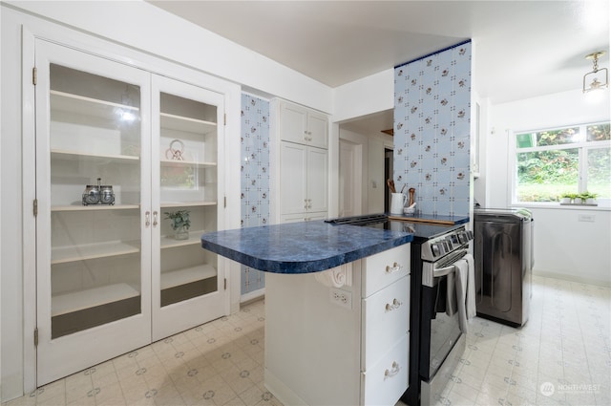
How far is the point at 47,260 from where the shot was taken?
5.12ft

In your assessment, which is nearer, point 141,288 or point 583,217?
point 141,288

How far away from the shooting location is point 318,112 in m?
3.26

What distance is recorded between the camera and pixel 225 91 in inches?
93.1

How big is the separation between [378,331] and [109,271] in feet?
6.15

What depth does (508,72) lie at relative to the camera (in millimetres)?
2861

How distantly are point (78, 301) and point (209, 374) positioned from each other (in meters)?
0.99

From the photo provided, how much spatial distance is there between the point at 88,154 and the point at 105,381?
4.73 feet

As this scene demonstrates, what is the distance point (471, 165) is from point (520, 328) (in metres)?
1.47

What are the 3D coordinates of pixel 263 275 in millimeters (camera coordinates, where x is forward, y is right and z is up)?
(2908, -479, -818)

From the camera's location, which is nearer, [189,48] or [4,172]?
[4,172]

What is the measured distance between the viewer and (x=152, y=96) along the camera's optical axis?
1.95 metres

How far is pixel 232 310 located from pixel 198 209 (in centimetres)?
102

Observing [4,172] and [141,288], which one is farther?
[141,288]

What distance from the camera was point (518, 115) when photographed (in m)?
3.72

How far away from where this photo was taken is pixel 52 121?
63.0 inches

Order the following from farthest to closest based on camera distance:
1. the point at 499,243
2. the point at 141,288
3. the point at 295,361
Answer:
the point at 499,243 > the point at 141,288 > the point at 295,361

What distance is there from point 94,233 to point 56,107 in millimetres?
834

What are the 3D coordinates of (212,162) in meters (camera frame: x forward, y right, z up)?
(2.35, -0.85, 0.36)

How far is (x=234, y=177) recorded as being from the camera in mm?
2449

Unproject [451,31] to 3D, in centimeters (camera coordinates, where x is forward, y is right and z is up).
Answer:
(216, 122, 144)

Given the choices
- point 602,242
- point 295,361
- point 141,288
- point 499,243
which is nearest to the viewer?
point 295,361

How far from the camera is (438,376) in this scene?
1.43m
